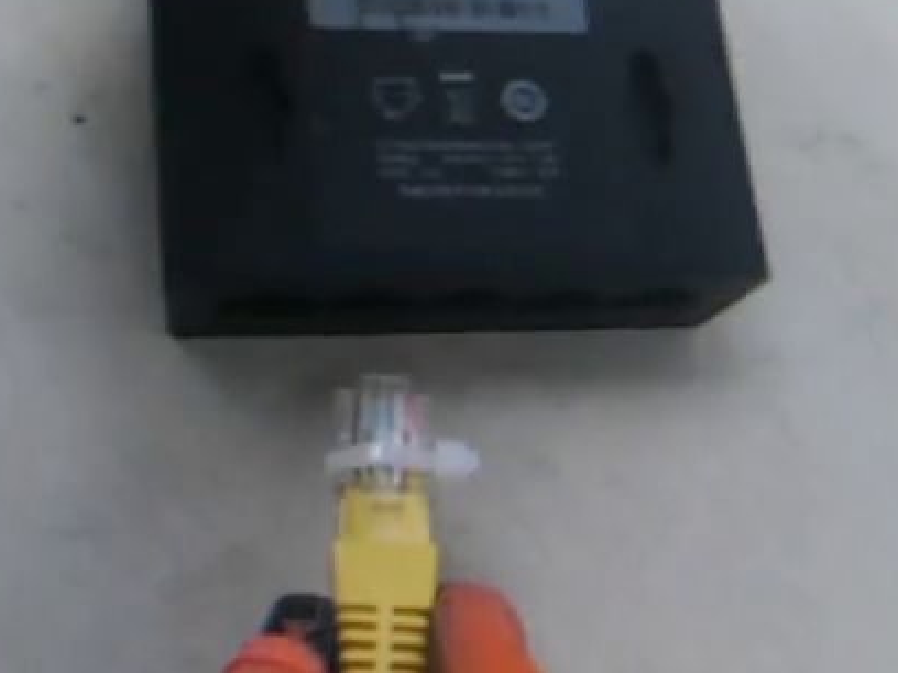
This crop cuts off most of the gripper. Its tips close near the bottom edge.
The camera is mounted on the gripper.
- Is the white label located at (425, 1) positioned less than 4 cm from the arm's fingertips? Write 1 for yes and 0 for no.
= 0
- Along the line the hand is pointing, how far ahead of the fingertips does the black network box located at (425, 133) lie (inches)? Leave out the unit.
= 1.8
